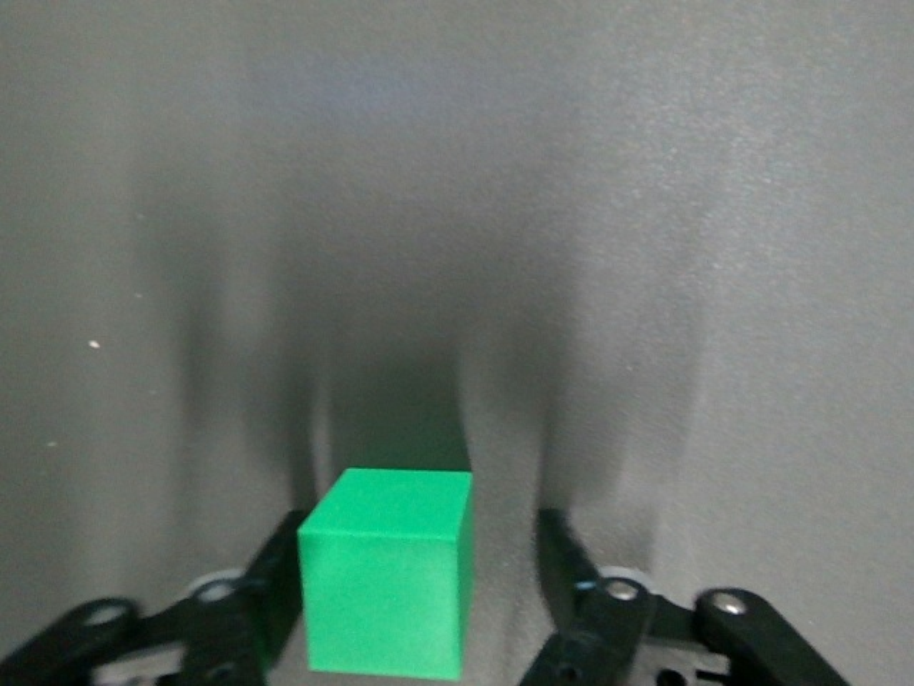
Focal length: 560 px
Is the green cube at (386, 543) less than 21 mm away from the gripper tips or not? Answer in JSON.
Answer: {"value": false}
